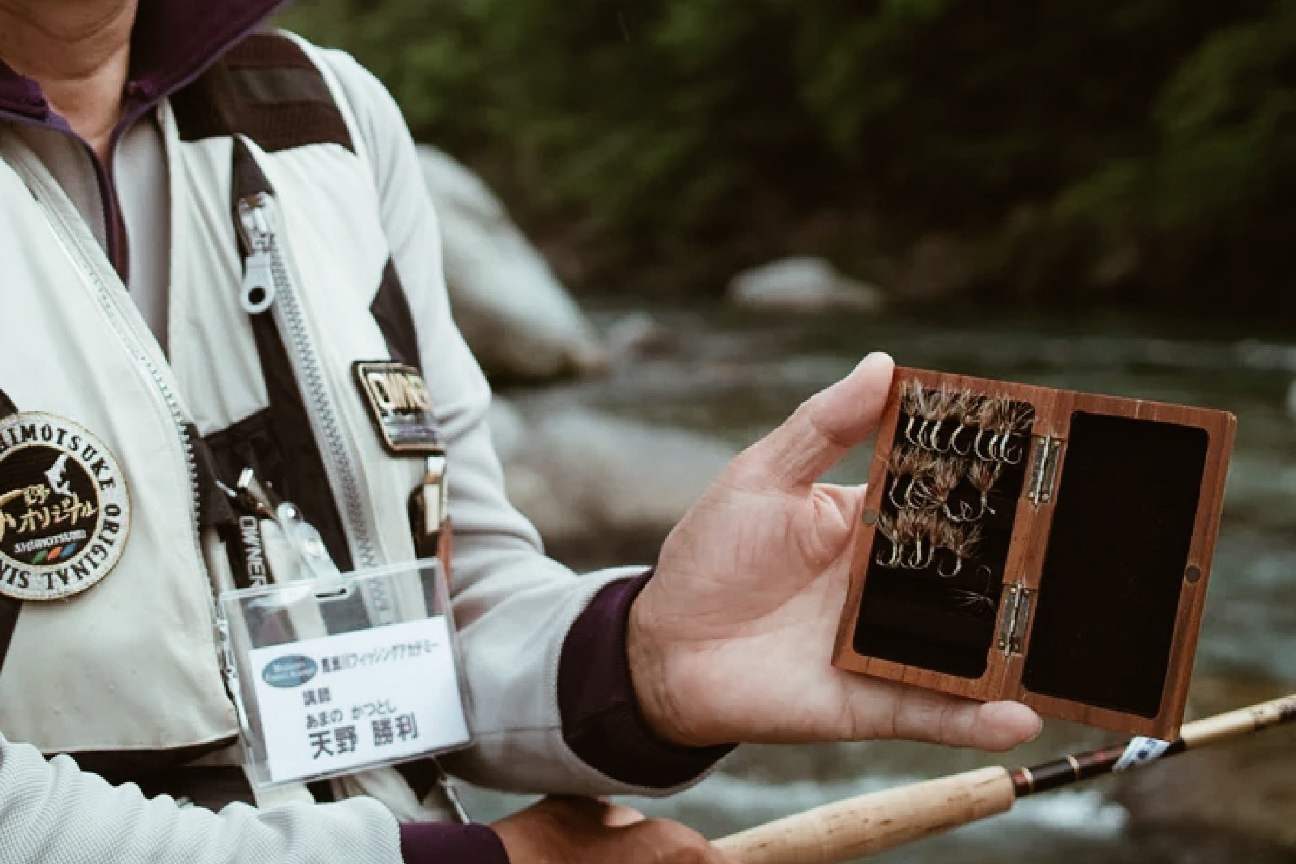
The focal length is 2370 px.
measured depth of the wooden fly box = 99.5 cm
the metal clip on vest at pixel (287, 524) depth = 111.7 cm
the spot at pixel (184, 172) / the plastic badge holder at pixel (344, 673) distance = 25.2 cm
